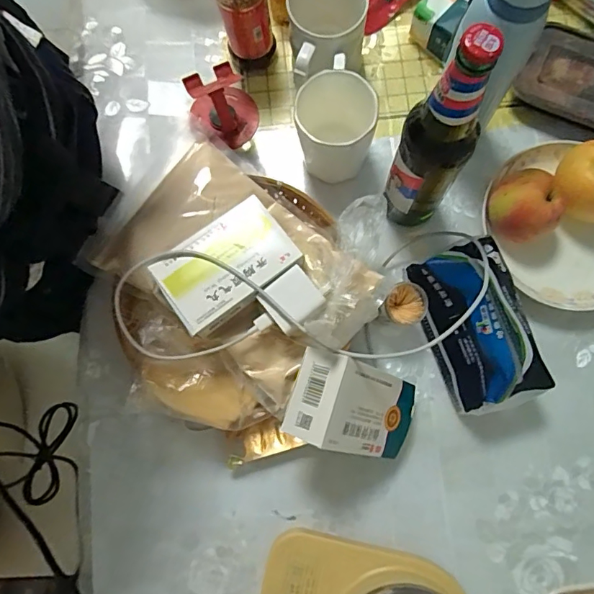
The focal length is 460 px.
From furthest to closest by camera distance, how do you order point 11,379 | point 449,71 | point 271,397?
point 11,379 > point 271,397 > point 449,71

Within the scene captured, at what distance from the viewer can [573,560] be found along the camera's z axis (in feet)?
1.560

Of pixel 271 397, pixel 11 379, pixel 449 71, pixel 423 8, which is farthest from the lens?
pixel 11 379

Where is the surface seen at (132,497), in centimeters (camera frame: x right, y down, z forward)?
(-17.9, 22.0, 52.1)

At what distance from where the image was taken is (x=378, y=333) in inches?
21.03

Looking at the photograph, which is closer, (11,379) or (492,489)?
(492,489)

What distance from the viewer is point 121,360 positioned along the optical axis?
549 mm

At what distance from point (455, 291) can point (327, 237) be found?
14.7cm

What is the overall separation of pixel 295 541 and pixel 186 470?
14.1 centimetres

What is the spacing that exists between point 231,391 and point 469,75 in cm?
35.3

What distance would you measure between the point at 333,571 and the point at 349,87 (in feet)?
1.658

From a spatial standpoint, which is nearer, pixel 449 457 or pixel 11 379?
pixel 449 457

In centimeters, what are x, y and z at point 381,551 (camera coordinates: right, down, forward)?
(8.6, 25.8, 46.7)

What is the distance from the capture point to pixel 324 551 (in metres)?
0.466

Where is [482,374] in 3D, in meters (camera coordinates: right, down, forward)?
(0.187, 0.078, 0.458)

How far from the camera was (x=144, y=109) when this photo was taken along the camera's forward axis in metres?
0.593

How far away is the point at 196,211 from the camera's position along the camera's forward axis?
489 millimetres

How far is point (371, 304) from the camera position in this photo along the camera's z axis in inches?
18.05

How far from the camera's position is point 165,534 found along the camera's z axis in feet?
1.683

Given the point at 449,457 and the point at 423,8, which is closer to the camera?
the point at 449,457

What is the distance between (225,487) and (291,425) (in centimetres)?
15.4

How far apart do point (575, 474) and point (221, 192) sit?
1.622 feet

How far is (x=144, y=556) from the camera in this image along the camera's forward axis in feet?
1.678
